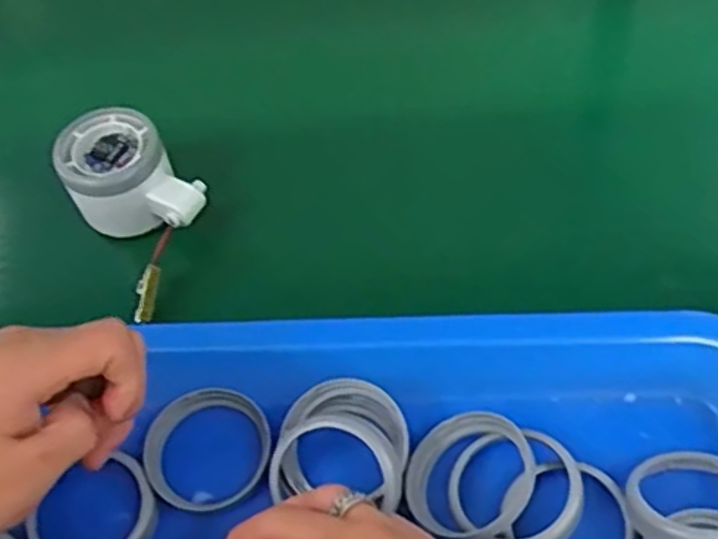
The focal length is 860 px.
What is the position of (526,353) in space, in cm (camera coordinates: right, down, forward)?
(7.9, 3.9, 40.3)

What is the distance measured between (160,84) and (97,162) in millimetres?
377

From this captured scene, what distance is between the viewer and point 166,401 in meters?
0.416

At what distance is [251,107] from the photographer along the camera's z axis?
88.2cm

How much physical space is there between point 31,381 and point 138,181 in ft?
0.644

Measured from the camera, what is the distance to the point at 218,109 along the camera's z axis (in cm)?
88.0

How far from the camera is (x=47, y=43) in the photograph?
0.760 metres

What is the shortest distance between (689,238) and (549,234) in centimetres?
14.3

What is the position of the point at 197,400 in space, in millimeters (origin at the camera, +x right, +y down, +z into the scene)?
(-78, 64, 419)

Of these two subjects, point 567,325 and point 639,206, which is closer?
point 567,325

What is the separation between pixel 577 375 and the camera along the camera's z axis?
408 millimetres

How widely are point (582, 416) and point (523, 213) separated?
1.563ft

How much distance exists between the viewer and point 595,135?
0.840m

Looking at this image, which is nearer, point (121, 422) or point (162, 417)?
point (121, 422)

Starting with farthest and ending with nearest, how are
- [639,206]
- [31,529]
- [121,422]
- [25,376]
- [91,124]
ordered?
1. [639,206]
2. [91,124]
3. [31,529]
4. [121,422]
5. [25,376]

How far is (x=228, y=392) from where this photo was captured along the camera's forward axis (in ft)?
1.374

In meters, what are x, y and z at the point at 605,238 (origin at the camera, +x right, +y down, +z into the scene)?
(0.256, -0.032, 0.891)

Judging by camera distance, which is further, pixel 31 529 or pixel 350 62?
pixel 350 62

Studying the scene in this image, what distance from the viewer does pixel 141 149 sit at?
0.485m

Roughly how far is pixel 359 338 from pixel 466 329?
0.165 ft

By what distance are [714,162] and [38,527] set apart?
0.703m

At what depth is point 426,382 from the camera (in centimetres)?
41.3

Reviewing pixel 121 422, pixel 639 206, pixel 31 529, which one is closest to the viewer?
pixel 121 422
